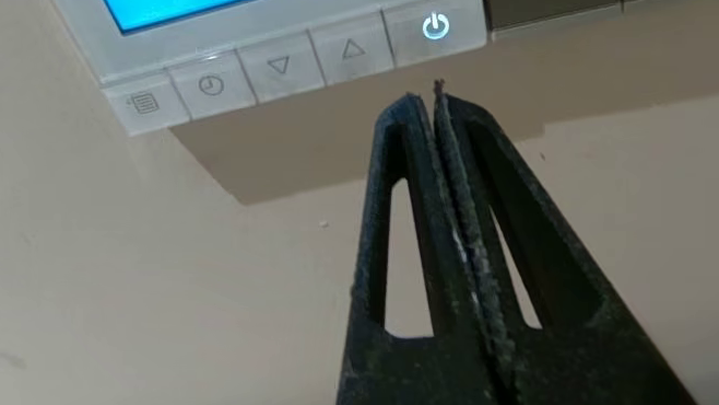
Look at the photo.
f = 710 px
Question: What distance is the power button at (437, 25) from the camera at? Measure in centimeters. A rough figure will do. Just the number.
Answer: 15

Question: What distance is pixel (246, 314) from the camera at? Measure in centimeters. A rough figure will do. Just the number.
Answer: 23

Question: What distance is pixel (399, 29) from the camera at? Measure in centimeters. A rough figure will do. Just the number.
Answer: 14

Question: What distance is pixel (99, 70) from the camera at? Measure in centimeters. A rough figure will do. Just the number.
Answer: 15

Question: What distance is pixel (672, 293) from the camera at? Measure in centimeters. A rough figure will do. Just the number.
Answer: 24

